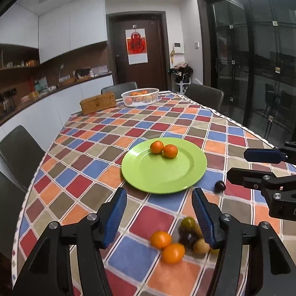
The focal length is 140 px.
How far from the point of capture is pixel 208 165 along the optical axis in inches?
13.69

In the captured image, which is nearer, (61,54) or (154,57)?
(61,54)

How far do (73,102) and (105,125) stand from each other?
145.8 cm

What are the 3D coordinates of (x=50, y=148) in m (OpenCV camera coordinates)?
(-0.479, -0.001, 0.567)

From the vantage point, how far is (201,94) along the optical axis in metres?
0.804

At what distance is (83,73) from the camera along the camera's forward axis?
1719 millimetres

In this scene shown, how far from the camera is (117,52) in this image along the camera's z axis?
1915 mm

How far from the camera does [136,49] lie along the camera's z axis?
1962mm

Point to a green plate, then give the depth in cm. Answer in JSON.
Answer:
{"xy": [147, 175], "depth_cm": 33.9}

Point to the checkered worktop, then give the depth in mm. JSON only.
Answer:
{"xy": [88, 146], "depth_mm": 523}

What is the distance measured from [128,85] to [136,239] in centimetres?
134.2

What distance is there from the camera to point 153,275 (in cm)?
15.2

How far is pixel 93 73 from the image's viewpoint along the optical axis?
179.8 cm

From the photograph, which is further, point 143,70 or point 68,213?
point 143,70

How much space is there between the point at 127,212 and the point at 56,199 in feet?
0.716

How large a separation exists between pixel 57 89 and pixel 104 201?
77.78 inches

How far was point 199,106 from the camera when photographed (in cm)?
75.3

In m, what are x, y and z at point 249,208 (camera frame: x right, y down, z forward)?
(0.208, 0.125, 0.214)

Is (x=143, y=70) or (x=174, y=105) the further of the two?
(x=143, y=70)
